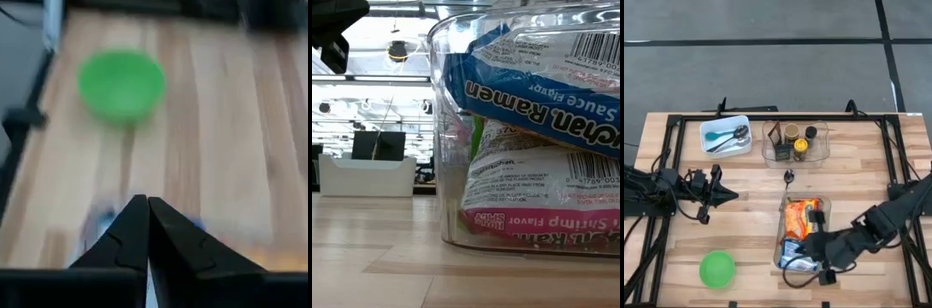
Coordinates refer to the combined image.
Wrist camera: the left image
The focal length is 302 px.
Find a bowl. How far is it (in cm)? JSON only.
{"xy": [120, 82], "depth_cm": 45.2}
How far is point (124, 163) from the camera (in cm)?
39.3
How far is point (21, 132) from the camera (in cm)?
41.0
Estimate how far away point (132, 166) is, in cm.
39.0
